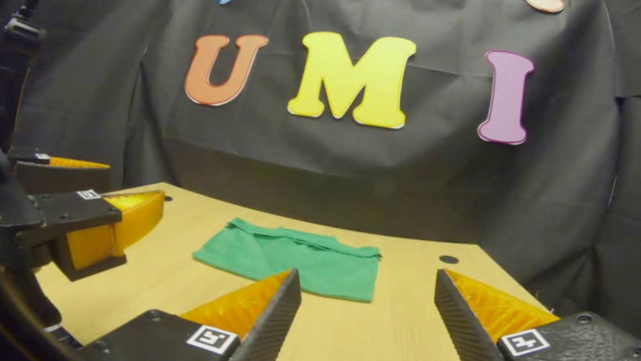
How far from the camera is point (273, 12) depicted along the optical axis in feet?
2.702

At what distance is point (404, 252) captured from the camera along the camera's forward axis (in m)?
0.697

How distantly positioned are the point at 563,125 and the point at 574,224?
0.355 metres

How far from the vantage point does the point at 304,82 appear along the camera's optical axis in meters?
0.795

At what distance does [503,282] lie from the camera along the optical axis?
50.1cm

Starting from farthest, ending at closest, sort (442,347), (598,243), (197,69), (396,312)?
1. (197,69)
2. (598,243)
3. (396,312)
4. (442,347)

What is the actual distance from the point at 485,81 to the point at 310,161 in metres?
0.575

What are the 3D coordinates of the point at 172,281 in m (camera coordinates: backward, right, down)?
(-0.426, -0.283, 0.214)

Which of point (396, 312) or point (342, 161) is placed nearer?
point (396, 312)

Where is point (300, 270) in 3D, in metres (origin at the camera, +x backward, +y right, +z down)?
(-0.545, -0.047, 0.211)

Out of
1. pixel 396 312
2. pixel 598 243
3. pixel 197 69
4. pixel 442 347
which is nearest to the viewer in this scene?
pixel 442 347

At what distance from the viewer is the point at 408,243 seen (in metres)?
0.756

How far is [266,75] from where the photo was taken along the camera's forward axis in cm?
82.8

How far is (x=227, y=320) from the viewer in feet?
0.327

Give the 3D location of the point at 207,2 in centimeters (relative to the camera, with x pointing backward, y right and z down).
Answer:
(-88.9, -54.9, -83.9)

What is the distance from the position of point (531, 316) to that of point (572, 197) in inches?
32.53

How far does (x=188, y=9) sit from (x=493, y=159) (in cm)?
134.7

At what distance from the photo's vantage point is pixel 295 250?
63.4 cm

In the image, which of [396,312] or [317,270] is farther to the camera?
[317,270]

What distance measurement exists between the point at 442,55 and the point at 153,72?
1.068m

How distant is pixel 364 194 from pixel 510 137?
46.3cm

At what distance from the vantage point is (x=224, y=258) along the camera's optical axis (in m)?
0.538

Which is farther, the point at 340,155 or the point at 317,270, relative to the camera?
the point at 340,155
